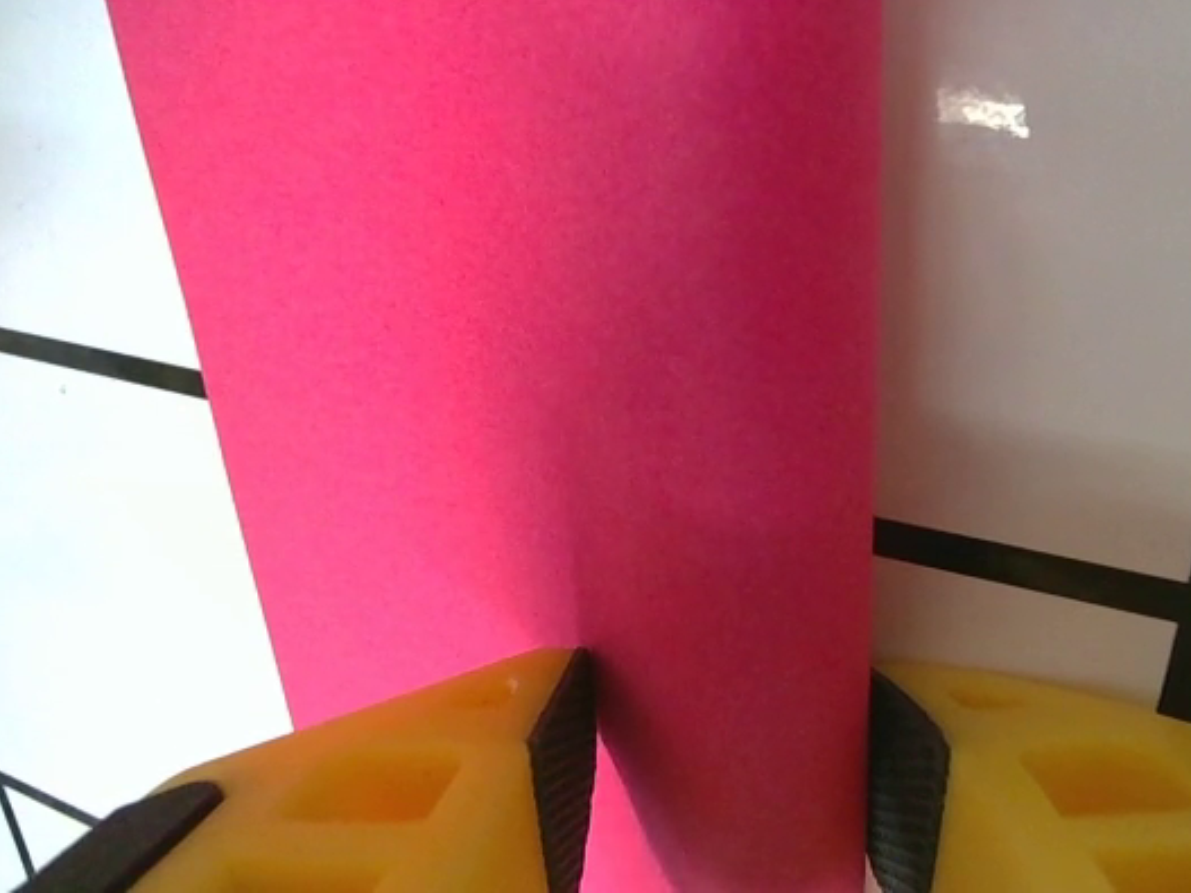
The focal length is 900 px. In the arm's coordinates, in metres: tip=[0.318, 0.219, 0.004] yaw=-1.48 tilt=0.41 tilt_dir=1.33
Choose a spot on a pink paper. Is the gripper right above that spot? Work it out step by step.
Pink paper: at (505, 89)
Where the gripper would land: (737, 689)
Gap right in the image ≈ -0.016 m
Gap up in the image ≈ 0.061 m
Image right, in the arm's axes = (cos(yaw), sin(yaw)) = (cos(-1.48), sin(-1.48)) = (0.091, -0.996)
Image up, in the arm's axes = (-sin(yaw), cos(yaw)) = (0.996, 0.091)
Move = gap right · image right + gap up · image up = -0.016 · (0.091, -0.996) + 0.061 · (0.996, 0.091) = (0.059, 0.021) m
Target = tip + move = (0.318, 0.219) + (0.059, 0.021) = (0.377, 0.240) m
Distance to move = √(0.059² + 0.021²) = 0.063 m
Lined up (within 0.02 m)? 0.063 ≥ 0.02, so no
